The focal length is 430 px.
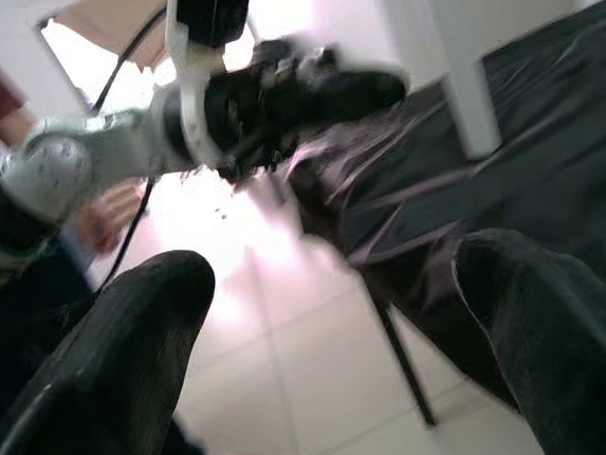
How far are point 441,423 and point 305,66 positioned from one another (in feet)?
2.747

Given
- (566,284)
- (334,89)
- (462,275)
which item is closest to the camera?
(566,284)

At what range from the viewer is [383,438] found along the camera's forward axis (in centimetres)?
87.7

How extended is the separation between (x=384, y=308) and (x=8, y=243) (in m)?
0.616

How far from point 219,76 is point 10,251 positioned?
19.8 cm

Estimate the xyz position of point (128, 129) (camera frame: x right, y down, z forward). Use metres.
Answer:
(-0.115, -0.065, 0.280)

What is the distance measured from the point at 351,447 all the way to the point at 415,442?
12.8 cm

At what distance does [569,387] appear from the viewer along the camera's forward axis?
68mm

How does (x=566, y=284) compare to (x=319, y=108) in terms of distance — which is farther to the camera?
(x=319, y=108)

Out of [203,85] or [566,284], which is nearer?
[566,284]

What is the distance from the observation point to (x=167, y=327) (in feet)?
0.252

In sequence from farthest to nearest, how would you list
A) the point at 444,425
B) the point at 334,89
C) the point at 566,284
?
the point at 444,425
the point at 334,89
the point at 566,284

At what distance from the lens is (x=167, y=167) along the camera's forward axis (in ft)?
0.943

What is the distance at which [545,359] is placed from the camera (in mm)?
73

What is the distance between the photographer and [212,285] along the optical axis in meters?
0.103

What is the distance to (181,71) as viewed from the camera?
0.253 meters

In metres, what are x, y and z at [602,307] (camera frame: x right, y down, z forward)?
(0.045, 0.012, 0.065)

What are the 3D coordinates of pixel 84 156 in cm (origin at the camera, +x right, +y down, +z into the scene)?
(-14.6, -4.8, 28.1)

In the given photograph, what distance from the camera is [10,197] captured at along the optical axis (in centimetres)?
28.4

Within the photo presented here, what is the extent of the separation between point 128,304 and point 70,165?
24.8cm

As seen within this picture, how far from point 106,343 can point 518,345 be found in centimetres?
7.2

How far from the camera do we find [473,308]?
0.096m

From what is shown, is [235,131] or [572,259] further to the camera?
[235,131]
